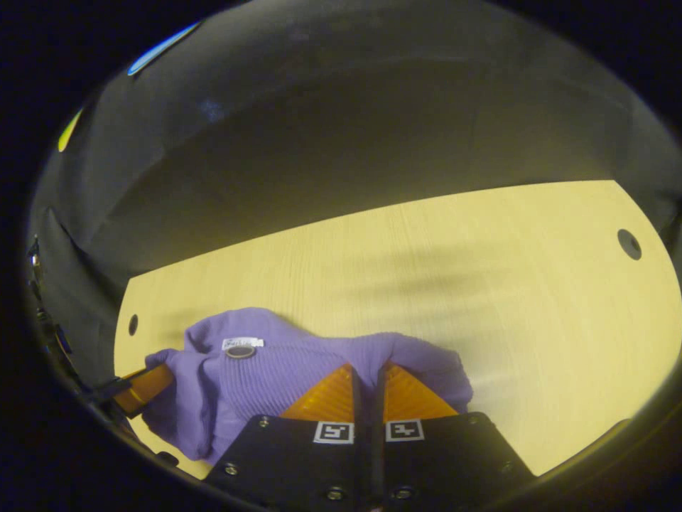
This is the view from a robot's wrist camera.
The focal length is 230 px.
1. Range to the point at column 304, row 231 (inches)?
12.7 in.
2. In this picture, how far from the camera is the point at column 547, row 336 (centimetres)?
13.8 cm.
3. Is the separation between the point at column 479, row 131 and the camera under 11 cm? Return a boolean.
False
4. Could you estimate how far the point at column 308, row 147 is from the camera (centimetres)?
22.3 cm.
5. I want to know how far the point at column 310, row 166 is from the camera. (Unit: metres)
0.247 m.
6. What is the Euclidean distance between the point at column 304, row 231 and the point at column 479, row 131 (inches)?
10.8 in.
